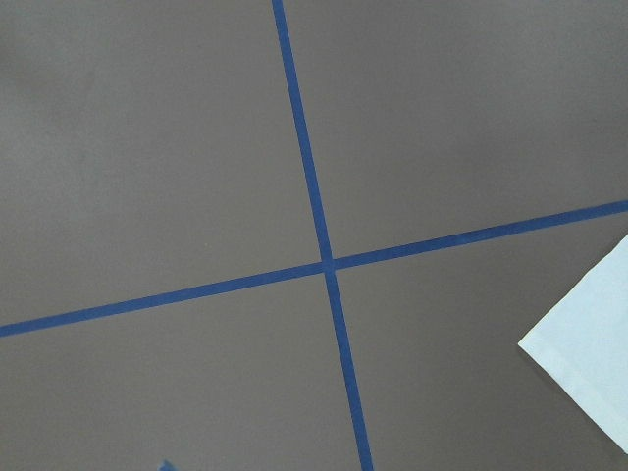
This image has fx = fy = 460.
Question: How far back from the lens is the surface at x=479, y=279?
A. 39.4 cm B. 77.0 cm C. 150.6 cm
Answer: A

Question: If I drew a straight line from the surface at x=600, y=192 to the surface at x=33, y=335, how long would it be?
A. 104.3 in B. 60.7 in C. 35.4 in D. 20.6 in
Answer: D

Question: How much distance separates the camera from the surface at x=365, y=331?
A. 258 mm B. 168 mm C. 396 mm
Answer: C

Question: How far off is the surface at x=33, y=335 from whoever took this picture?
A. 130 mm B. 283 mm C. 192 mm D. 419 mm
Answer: D

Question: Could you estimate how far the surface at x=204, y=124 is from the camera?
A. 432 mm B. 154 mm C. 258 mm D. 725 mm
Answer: A

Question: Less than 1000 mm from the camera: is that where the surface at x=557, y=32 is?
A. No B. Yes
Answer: B

